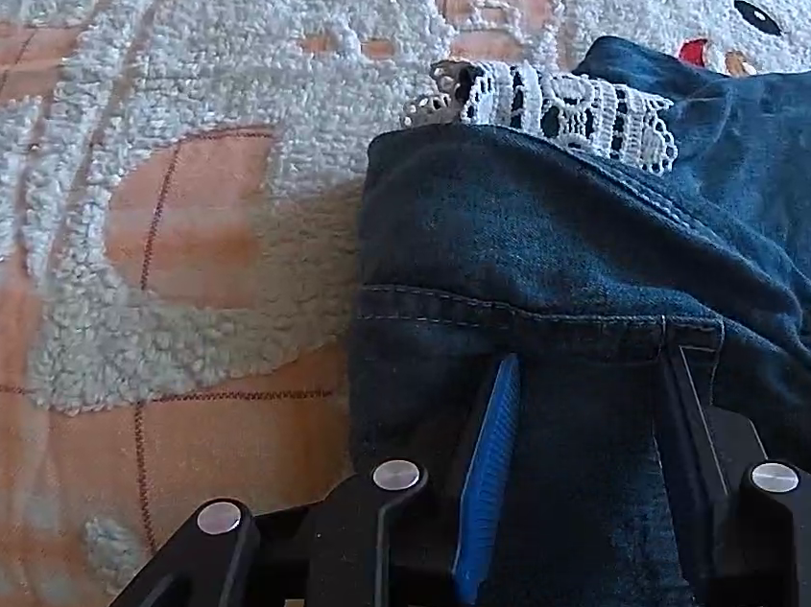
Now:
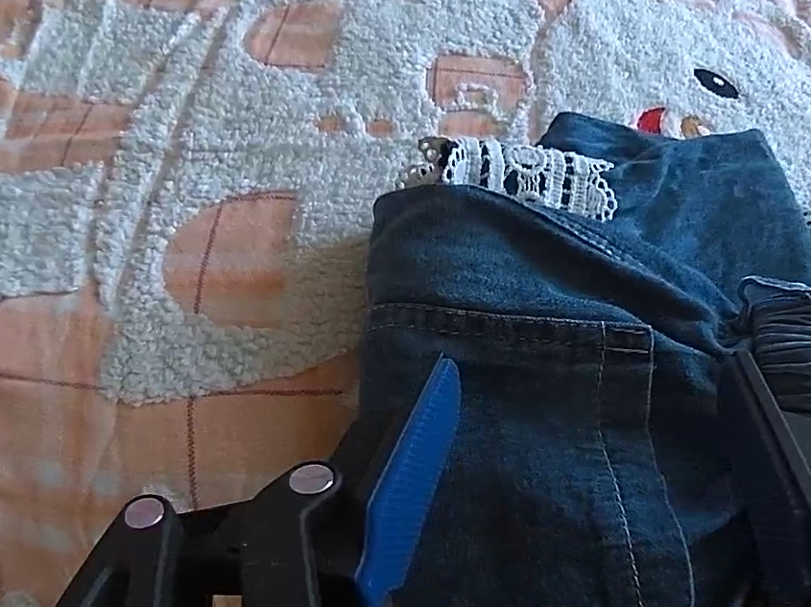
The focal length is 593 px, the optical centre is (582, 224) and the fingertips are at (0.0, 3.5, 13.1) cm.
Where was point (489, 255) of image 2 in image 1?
[521, 224]
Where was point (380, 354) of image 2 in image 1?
[382, 350]
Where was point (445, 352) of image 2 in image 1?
[466, 350]
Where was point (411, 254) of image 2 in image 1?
[418, 218]
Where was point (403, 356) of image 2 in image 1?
[414, 354]
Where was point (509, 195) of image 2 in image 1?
[547, 138]
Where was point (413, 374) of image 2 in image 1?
[426, 377]
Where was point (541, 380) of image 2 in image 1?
[585, 380]
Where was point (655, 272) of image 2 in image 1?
[729, 244]
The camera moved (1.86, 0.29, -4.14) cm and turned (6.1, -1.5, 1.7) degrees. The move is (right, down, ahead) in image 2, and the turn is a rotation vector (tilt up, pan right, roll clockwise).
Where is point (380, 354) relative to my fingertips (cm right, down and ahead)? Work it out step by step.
Same point in image 1: (382, 350)
Lens distortion: small
With the camera's turn undone = (382, 350) rotated by (-6.1, 1.5, -1.7) degrees = (398, 422)
Disparity in y = 422 - 354 = 68 px
Pixels from centre = 422 - 224 = 198 px
Depth = (focal length · move down - pixels from centre · move ahead) / disparity = (593 · 0.29 - 198 · (-4.14)) / 68 = (171.97 - (-819.72)) / 68 = 991.69 / 68 = 14.6 cm
Right of the camera ≈ -5.3 cm
Down from the camera ≈ 3.4 cm
Offset = (right, down, depth) - fingertips = (-5.3, 3.4, 14.6) - (0.0, 3.5, 13.1) = (-5.3, -0.1, 1.5) cm
Between the fingers? no
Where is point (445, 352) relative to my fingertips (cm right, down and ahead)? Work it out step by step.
Same point in image 1: (466, 350)
Lens distortion: small
With the camera's turn undone = (466, 350) rotated by (-6.1, 1.5, -1.7) degrees = (484, 420)
Disparity in y = 420 - 352 = 68 px
Pixels from centre = 420 - 224 = 196 px
Depth = (focal length · move down - pixels from centre · move ahead) / disparity = (593 · 0.29 - 196 · (-4.14)) / 68 = (171.97 - (-811.44)) / 68 = 983.41 / 68 = 14.5 cm
Right of the camera ≈ -3.5 cm
Down from the camera ≈ 3.3 cm
Offset = (right, down, depth) - fingertips = (-3.5, 3.3, 14.5) - (0.0, 3.5, 13.1) = (-3.5, -0.2, 1.4) cm
Between the fingers? maybe
